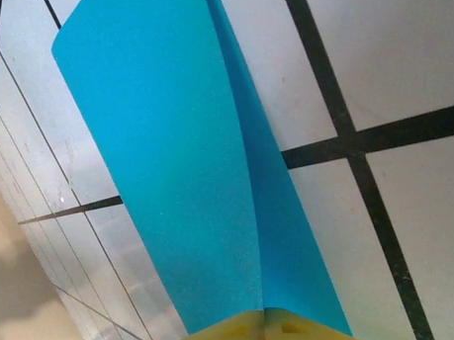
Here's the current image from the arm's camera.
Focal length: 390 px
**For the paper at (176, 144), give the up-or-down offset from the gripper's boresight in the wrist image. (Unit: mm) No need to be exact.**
up by 36

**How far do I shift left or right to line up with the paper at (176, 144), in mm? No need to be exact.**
left by 23

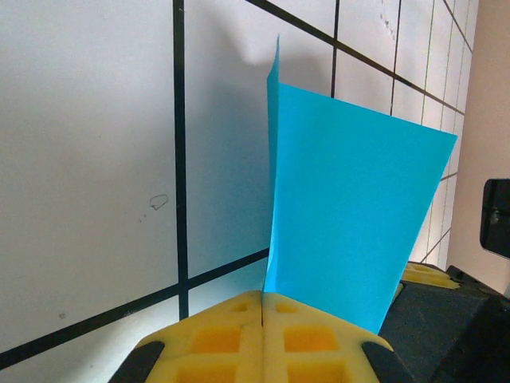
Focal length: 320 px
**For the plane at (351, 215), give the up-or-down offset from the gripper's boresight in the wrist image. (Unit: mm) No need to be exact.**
up by 18

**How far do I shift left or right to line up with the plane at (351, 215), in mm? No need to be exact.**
right by 32

